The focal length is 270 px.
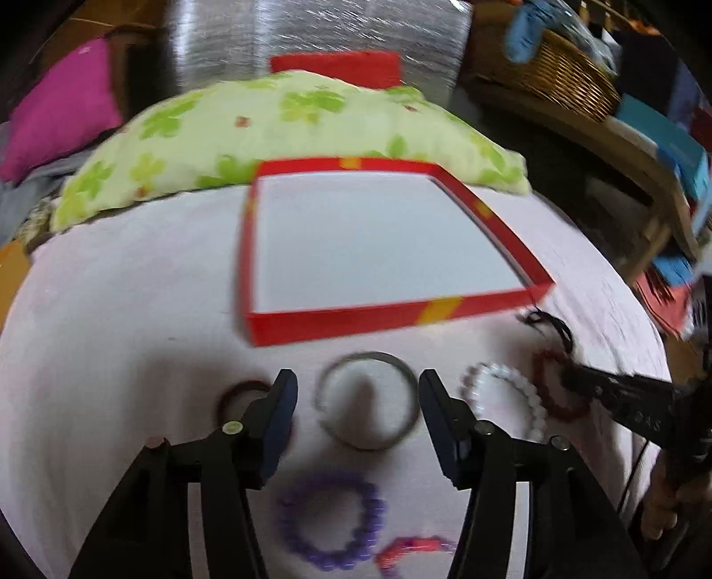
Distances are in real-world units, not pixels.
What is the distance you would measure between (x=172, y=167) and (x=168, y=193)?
0.046 meters

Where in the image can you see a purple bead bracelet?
(329, 521)

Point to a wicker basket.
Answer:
(556, 76)

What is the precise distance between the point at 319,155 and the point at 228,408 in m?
0.328

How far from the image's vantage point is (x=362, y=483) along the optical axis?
124 millimetres

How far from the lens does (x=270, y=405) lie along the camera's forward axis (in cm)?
8.7

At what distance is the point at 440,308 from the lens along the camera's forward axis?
18.4cm

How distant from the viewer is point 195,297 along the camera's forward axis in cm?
19.3

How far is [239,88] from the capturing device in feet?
1.004

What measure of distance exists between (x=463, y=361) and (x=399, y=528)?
0.119m

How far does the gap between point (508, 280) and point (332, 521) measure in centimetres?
25.6

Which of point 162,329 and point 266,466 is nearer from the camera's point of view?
point 266,466

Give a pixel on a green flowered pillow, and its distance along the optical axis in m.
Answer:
(267, 134), 0.300 m

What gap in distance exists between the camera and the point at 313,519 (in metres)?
0.107

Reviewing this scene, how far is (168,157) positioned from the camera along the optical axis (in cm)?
26.6

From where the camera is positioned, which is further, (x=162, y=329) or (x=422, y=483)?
(x=162, y=329)

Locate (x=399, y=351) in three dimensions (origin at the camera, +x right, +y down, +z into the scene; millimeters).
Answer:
(30, 31, 182)

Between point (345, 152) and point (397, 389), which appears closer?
point (397, 389)

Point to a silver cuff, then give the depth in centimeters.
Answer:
[367,401], 15.6 centimeters

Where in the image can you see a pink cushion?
(62, 120)

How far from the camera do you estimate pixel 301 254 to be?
0.757 feet

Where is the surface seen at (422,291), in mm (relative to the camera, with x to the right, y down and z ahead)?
(55, -12, 219)

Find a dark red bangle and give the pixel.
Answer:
[238, 392]
